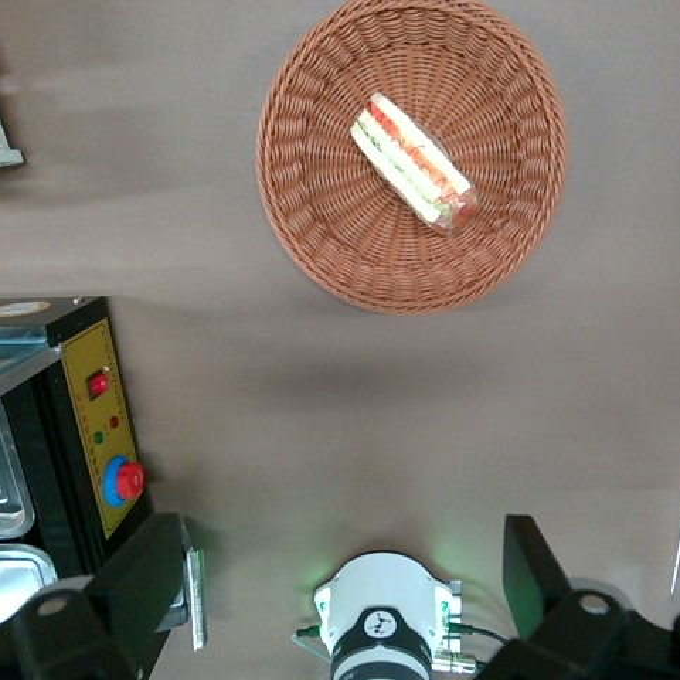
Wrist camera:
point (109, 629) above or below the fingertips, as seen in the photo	below
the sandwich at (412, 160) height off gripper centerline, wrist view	160 mm up
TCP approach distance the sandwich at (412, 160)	345 mm
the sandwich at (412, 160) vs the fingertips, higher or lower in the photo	higher
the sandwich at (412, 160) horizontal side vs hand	right
